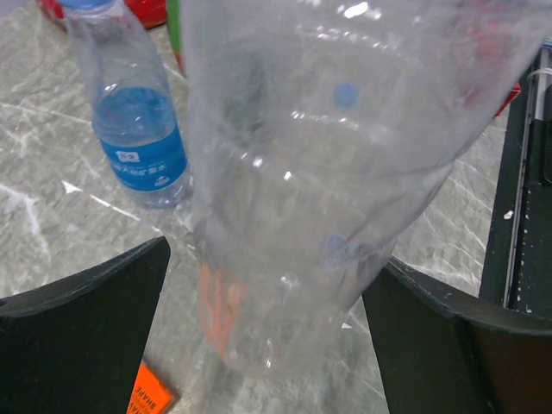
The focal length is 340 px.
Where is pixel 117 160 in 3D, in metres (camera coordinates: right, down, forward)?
(-0.125, -0.038, 0.266)

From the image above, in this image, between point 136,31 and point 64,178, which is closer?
point 136,31

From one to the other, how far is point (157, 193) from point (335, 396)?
233mm

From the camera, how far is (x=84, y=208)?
1.107ft

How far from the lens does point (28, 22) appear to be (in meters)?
0.475

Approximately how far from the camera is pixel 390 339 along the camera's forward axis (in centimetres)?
11.1

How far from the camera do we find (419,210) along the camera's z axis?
1.182 ft

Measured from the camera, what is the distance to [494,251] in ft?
1.163

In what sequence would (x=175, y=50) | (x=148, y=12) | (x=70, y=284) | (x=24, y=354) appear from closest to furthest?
(x=24, y=354), (x=70, y=284), (x=175, y=50), (x=148, y=12)

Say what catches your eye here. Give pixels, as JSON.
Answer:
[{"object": "small water bottle", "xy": [138, 129]}]

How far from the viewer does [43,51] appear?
449 mm

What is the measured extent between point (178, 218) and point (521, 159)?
1.389ft

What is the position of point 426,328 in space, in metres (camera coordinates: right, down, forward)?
(0.038, 0.030, 0.085)

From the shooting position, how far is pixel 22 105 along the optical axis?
398 mm

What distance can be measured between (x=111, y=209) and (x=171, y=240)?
0.237 ft

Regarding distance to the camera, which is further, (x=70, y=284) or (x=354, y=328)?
(x=354, y=328)

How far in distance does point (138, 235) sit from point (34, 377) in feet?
0.890

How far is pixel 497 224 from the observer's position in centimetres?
37.1
